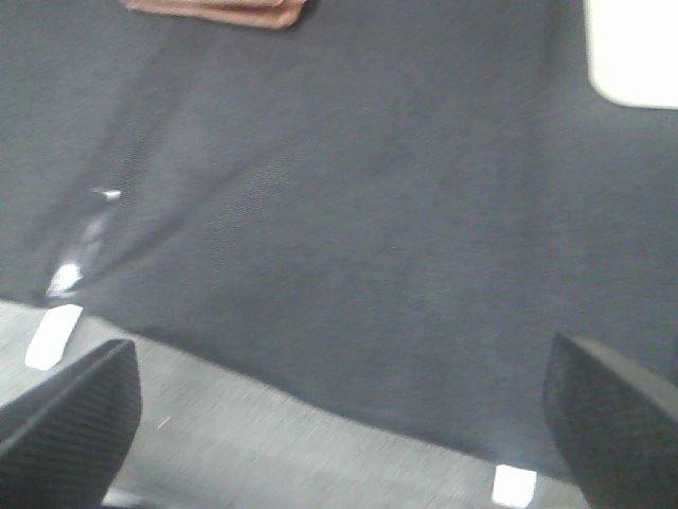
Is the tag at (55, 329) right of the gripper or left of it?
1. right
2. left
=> 2
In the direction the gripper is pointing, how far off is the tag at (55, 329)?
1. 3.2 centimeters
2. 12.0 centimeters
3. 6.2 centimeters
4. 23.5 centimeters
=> 4
